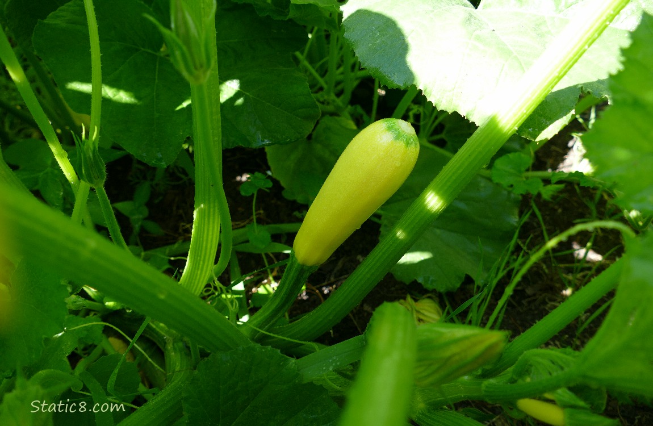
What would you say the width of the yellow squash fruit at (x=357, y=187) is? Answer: Around 4.5 cm.
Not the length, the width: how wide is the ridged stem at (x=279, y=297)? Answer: Around 1.7 cm.
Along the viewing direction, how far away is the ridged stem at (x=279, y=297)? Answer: Around 63.3 cm.
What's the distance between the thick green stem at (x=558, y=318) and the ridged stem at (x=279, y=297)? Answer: Around 21.4 cm.
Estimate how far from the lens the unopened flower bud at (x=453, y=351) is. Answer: Around 47.6 cm.
